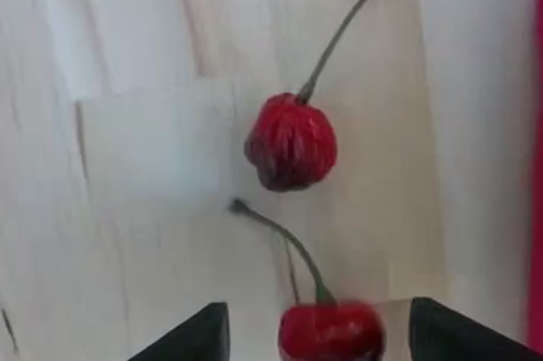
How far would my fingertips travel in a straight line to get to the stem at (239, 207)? 34 millimeters.
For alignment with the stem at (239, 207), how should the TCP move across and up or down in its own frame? 18 millimeters to the left and 21 millimeters up.
